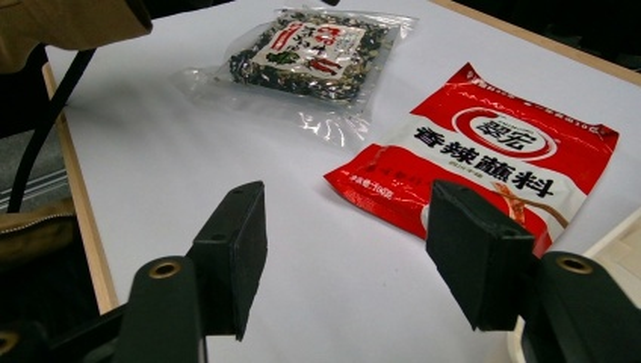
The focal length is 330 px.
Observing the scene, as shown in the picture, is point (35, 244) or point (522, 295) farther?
point (35, 244)

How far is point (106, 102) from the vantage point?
1.115 feet

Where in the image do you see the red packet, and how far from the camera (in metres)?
[484, 162], 0.260 metres

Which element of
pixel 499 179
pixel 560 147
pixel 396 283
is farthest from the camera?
pixel 560 147

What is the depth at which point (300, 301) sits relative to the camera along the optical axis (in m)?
0.197

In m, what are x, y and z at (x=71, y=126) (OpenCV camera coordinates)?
(-0.241, -0.054, 0.317)

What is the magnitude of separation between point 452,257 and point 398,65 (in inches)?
13.02

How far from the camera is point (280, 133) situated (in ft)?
0.981

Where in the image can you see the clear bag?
(318, 52)

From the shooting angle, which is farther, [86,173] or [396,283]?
[86,173]

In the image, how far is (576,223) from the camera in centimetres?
23.2

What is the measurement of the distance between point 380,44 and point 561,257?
1.199 feet

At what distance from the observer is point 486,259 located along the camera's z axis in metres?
0.072

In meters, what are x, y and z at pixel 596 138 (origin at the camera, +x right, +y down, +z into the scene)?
(0.243, -0.038, 0.287)

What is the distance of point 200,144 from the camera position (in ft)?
0.959

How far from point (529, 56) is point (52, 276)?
539 millimetres

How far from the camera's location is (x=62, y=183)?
3.947 ft

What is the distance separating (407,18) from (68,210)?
447 mm

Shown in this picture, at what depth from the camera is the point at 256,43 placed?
1.250 feet
